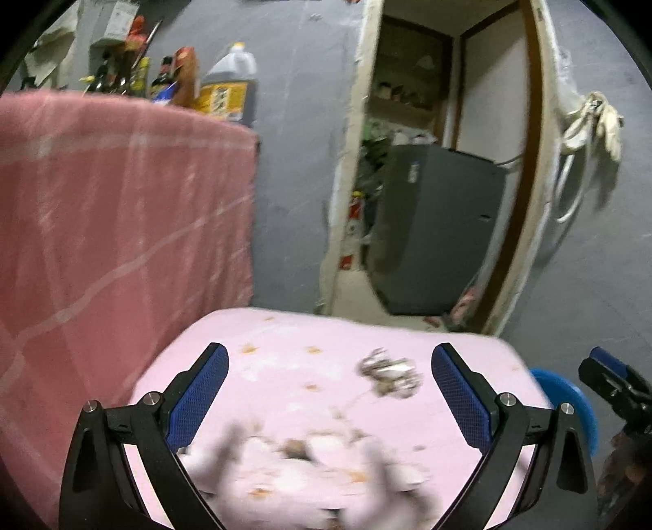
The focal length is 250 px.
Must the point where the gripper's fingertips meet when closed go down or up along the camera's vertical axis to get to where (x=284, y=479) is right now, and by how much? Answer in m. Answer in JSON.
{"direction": "down", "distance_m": 0.103}

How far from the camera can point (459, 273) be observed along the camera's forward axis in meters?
1.148

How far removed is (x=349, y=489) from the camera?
12.4 cm

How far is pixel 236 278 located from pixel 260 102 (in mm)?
435

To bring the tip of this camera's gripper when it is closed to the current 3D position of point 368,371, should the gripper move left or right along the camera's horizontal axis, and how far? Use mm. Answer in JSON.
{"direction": "right", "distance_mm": 43}

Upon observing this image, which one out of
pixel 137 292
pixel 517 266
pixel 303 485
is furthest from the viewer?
pixel 517 266

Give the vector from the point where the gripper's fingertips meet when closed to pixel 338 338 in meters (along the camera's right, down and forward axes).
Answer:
(0.012, 0.039, 0.155)

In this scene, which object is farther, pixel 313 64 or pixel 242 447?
pixel 313 64

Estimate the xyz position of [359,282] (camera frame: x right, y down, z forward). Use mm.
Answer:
(196, 48, 1538)

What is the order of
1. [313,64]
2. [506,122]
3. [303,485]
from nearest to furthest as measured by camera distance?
[303,485] → [313,64] → [506,122]

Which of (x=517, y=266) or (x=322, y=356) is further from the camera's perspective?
(x=517, y=266)

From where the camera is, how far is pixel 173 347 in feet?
0.726

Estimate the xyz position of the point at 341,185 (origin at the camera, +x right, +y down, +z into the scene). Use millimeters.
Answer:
(35, -230, 615)

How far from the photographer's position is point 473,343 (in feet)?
1.011

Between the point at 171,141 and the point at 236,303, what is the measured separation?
388mm

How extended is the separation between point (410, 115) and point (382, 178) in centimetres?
73.6

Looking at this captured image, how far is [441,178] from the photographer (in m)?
0.935

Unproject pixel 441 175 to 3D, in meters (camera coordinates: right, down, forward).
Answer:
(0.484, -0.426, 0.928)

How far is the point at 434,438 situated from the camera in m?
0.171

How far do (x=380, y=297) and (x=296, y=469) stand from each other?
4.104 ft

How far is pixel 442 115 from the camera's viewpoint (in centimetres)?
148.3

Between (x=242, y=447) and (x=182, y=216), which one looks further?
(x=182, y=216)

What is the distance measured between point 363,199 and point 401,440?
1545mm

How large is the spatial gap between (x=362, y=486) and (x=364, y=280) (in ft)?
4.854

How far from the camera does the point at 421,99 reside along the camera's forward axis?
58.68 inches

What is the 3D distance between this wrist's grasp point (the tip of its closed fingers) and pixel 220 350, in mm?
56

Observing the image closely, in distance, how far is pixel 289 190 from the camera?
0.605 metres
